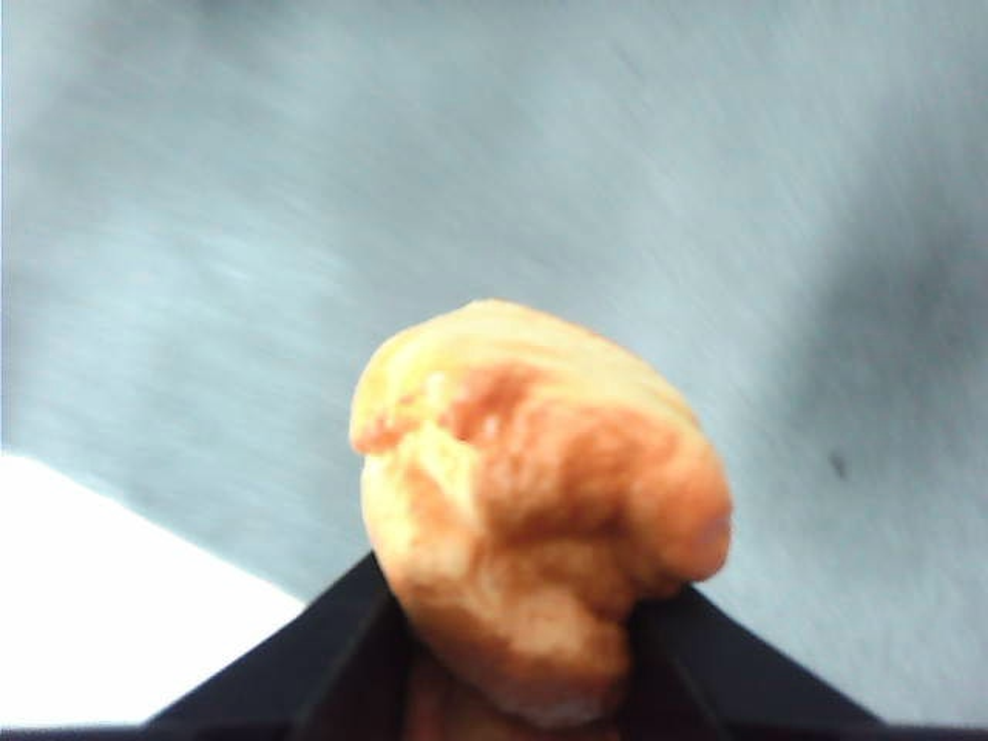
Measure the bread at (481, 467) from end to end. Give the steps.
Physical size ≈ 4.8 cm
Opposite edges: (362, 378), (653, 597)
Size in the image = √((653 - 362)² + (597 - 378)²) = 364 px
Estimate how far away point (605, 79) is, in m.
0.278
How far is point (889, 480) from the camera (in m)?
0.224
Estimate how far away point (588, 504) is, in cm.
8.0
